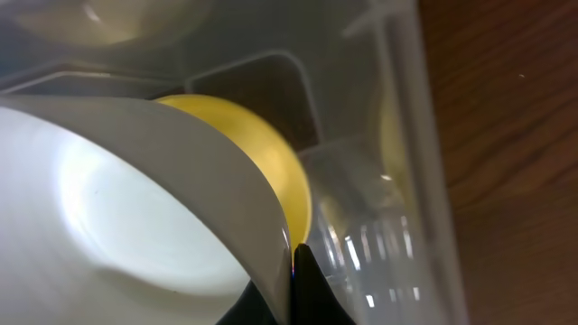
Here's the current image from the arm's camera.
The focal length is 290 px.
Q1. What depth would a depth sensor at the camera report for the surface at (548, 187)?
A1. 8.2 inches.

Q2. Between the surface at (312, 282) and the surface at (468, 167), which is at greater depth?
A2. The surface at (468, 167).

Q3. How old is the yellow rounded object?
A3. I can't tell its age from a photo.

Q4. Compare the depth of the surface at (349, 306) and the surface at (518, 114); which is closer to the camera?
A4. The surface at (518, 114).

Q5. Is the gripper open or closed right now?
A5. Its black fingertips look closed, or very nearly so.

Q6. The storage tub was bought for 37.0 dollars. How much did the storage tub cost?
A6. 37.0 dollars

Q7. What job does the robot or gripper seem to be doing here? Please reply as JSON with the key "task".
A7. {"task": "apparently picking up or placing a white dish-like object at a grey container"}

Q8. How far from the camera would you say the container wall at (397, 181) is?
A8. 8.1 inches.

